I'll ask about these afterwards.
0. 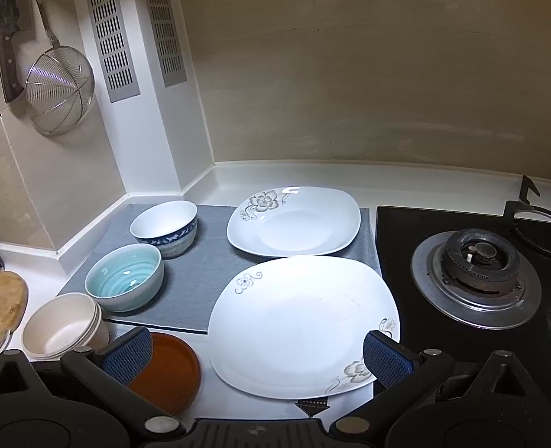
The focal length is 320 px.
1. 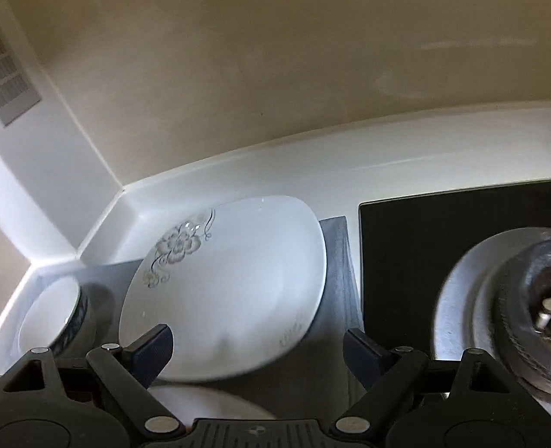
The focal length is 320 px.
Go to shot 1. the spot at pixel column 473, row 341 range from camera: 18.7 cm
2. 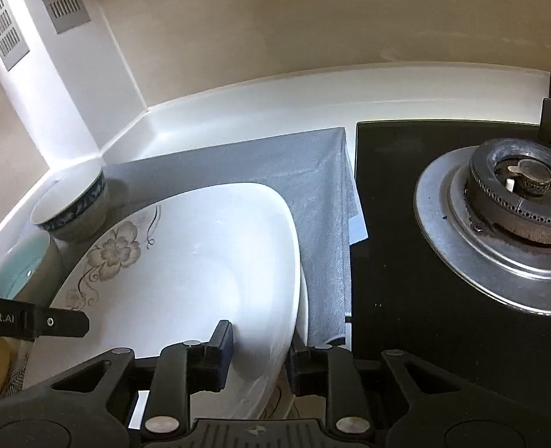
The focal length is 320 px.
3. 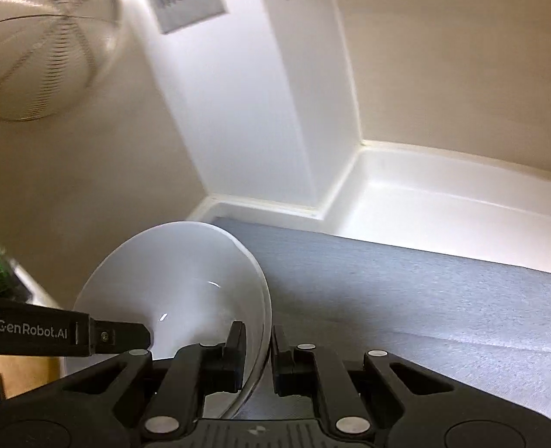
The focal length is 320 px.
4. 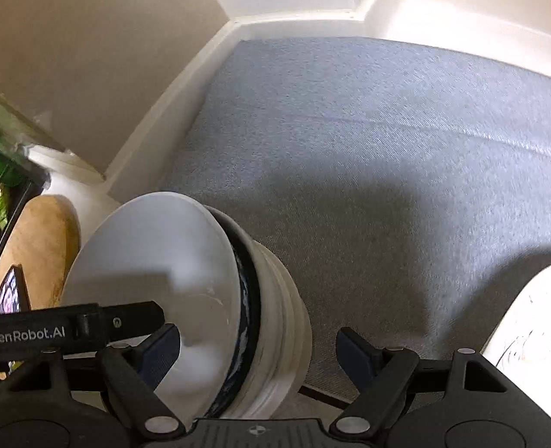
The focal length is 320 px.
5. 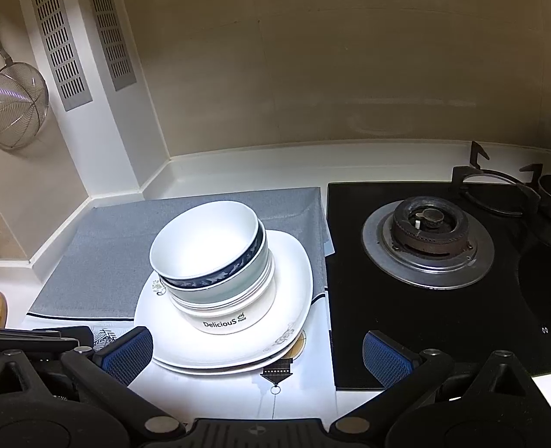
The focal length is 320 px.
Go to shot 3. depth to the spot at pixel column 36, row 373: 29.0 cm
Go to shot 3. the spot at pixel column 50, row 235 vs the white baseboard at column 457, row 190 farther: the white baseboard at column 457, row 190
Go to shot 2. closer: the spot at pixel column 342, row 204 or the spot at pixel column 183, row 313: the spot at pixel column 183, row 313
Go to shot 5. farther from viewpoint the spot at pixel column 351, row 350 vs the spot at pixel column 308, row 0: the spot at pixel column 308, row 0
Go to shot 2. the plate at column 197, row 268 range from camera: 19.8 cm
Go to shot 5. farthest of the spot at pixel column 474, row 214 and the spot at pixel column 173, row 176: the spot at pixel column 173, row 176
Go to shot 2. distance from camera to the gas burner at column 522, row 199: 17.9 cm
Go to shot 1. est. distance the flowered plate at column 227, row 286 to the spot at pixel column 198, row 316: 4.2 cm
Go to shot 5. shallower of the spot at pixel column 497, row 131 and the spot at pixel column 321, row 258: the spot at pixel column 321, row 258
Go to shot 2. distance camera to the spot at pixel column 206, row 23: 41.7 cm
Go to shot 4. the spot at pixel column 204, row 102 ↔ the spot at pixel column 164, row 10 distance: 10.8 cm
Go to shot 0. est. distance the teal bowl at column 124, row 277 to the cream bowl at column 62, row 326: 12.6 cm
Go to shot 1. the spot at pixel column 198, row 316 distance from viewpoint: 29.6 cm
